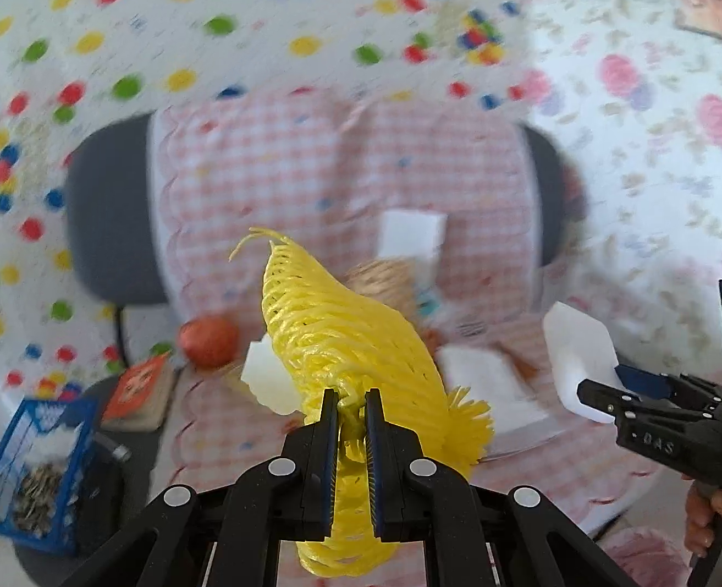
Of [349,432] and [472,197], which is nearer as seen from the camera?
[349,432]

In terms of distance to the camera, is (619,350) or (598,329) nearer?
(598,329)

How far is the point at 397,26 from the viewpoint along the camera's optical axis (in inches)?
20.01

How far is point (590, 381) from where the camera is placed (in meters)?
0.199

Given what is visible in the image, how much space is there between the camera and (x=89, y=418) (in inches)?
8.96

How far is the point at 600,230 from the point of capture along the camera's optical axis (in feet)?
2.042

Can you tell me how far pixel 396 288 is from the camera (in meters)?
0.332

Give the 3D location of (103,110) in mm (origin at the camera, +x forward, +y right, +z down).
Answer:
(364, -403, -303)

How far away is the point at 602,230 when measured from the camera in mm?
617

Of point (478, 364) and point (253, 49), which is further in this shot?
point (253, 49)

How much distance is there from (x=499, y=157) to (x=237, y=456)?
552 millimetres

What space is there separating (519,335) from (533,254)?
0.482 ft

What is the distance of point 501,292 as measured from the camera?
0.546 metres

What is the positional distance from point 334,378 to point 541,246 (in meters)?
0.539

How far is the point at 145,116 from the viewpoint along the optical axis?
35.6 cm

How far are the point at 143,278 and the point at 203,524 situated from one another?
42.4cm

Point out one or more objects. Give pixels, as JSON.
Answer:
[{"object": "yellow foam net sleeve", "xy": [347, 350]}]

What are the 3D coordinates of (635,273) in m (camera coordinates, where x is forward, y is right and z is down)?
(0.553, 0.592, -0.056)
